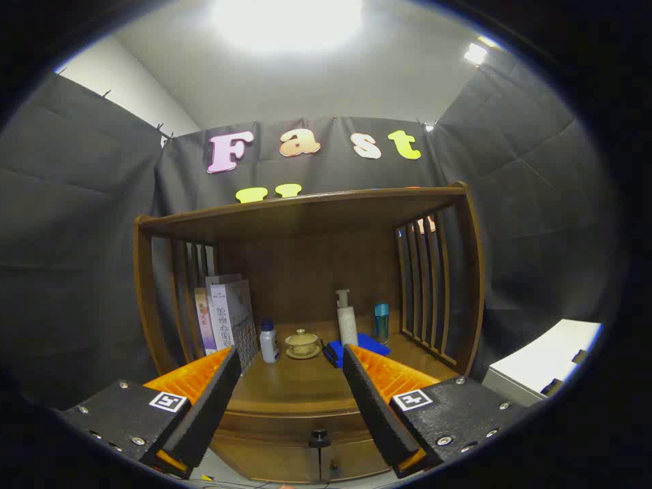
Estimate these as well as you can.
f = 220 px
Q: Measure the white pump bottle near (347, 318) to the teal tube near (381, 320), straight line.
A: About 0.087 m.
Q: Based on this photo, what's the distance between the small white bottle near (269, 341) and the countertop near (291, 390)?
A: Estimated: 0.151 m.
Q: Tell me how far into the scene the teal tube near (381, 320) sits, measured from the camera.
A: It's roughly 0.520 m from the lens.
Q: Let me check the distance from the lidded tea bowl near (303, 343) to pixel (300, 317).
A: Somewhere around 0.130 m.
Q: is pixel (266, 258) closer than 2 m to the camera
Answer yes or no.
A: Yes
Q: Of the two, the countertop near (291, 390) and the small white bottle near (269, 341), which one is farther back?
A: That's the small white bottle.
